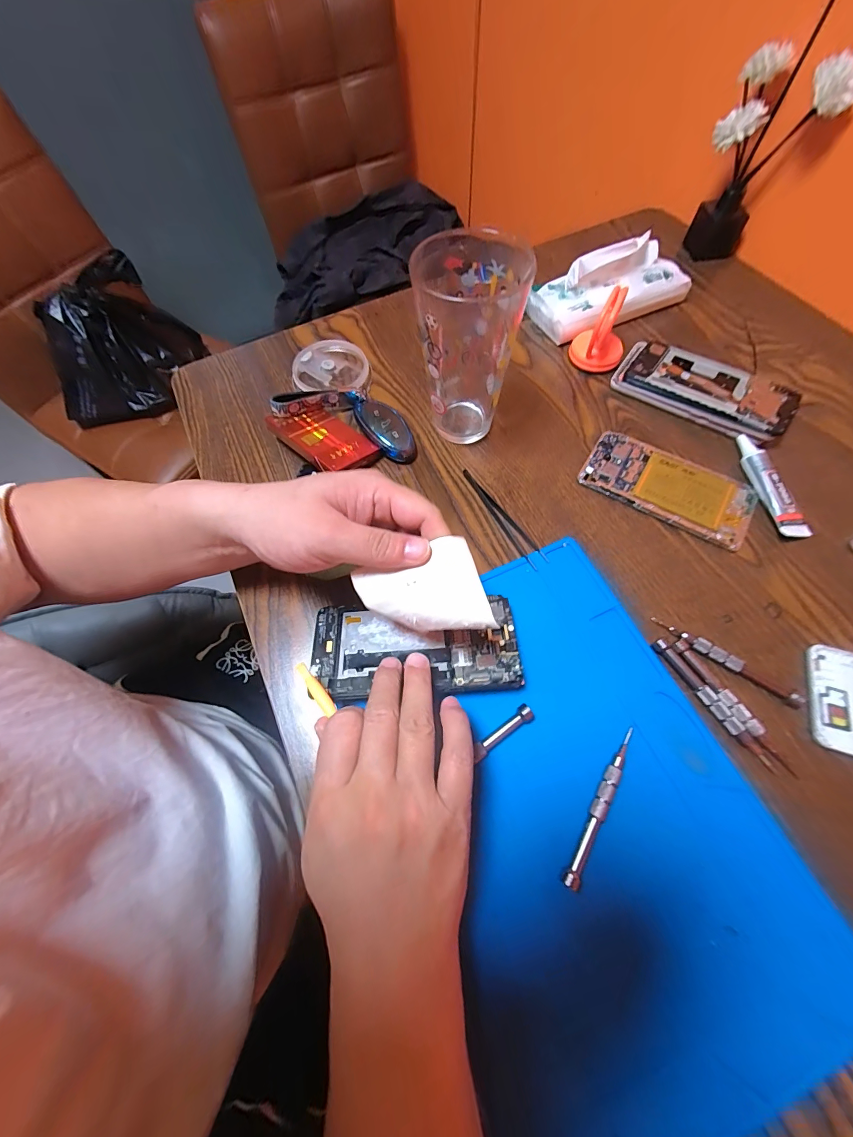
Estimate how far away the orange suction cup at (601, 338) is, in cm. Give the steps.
Edges: (627, 286), (569, 361)
Real size across the view ≈ 9.7 cm
Size in pixels = √((627 - 569)² + (361 - 286)²) = 95 px
Focal length ≈ 390 px
Distance = focal length · real size / size in pixels = 390 · 9.7 / 95 = 39.8 cm
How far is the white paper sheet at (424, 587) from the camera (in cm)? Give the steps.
Edges: (364, 606), (475, 565)
Real size across the view ≈ 7.3 cm
Size in pixels = √((475 - 364)² + (606 - 565)²) = 118 px
Distance = focal length · real size / size in pixels = 390 · 7.3 / 118 = 24.1 cm
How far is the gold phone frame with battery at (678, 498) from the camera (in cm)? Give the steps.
Edges: (590, 452), (750, 522)
Real size across the view ≈ 15.7 cm
Size in pixels = √((750 - 590)² + (522 - 452)²) = 175 px
Distance = focal length · real size / size in pixels = 390 · 15.7 / 175 = 35.0 cm
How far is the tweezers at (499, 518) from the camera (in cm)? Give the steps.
Edges: (463, 469), (538, 552)
Real size across the view ≈ 10.0 cm
Size in pixels = √((538 - 463)² + (552 - 469)²) = 112 px
Distance = focal length · real size / size in pixels = 390 · 10.0 / 112 = 34.8 cm
